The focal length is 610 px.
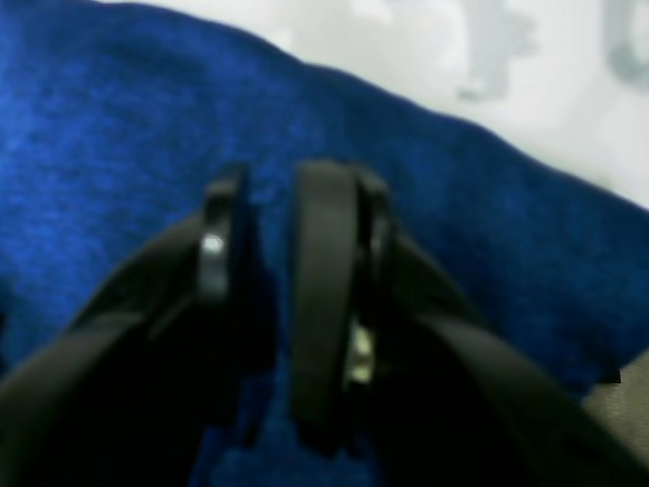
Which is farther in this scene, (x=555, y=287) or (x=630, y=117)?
(x=630, y=117)

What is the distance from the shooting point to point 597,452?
6.2cm

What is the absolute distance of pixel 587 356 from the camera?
0.459 ft

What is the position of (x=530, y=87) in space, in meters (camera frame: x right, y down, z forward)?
(0.065, -0.049, 0.196)

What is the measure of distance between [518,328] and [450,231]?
0.026m

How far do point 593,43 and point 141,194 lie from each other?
0.509 ft

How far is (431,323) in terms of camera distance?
0.272 ft

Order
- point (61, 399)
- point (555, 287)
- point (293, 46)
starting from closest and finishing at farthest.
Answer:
point (61, 399) → point (555, 287) → point (293, 46)

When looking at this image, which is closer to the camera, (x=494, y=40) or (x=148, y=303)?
(x=148, y=303)

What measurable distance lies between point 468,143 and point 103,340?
0.096 m

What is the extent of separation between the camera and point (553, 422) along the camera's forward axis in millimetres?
66

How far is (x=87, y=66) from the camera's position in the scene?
0.468ft

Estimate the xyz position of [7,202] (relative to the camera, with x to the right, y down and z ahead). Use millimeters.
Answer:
(-73, -9, 137)

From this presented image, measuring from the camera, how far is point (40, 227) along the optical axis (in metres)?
0.134

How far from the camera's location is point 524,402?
0.227ft

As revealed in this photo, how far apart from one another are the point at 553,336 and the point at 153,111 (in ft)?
0.343

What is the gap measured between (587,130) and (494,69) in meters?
0.034

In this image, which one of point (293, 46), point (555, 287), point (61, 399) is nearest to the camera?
point (61, 399)

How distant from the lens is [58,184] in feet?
0.442

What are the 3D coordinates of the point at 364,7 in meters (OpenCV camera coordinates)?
(0.013, -0.076, 0.197)

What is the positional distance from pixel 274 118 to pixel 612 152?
0.371ft

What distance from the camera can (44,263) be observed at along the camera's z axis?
0.437ft

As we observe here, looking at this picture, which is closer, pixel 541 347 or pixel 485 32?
pixel 541 347
